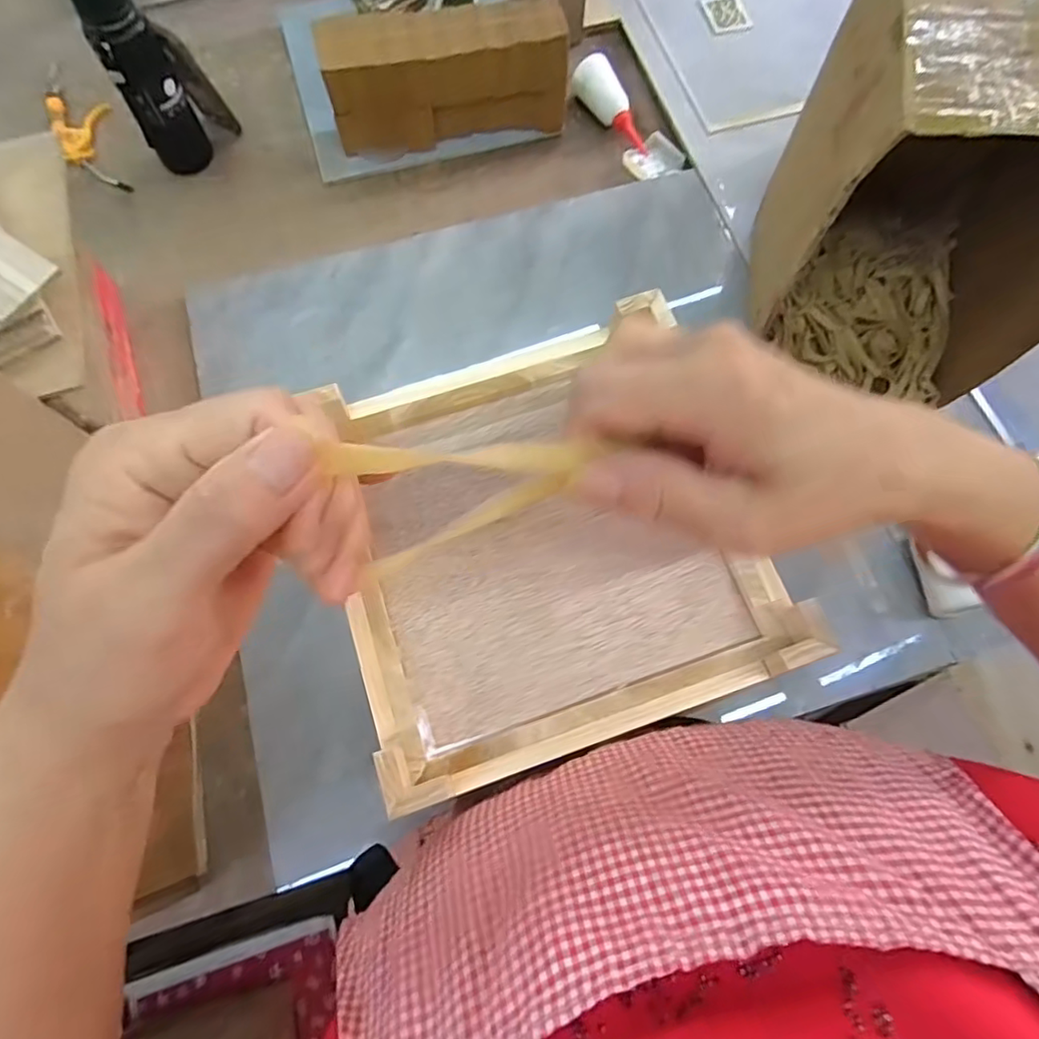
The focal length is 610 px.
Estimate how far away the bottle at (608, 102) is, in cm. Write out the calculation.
Edge pixels: (590, 54), (642, 153)
Physical size ≈ 18.2 cm
Apparent size = √((642 - 590)² + (153 - 54)²) = 112 px
Depth = focal length · physical size / apparent size = 610 · 18.2 / 112 = 99.1 cm
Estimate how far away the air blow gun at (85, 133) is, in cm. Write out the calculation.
Edge pixels: (50, 66), (131, 193)
Physical size ≈ 23.7 cm
Apparent size = √((131 - 50)² + (193 - 66)²) = 151 px
Depth = focal length · physical size / apparent size = 610 · 23.7 / 151 = 95.7 cm
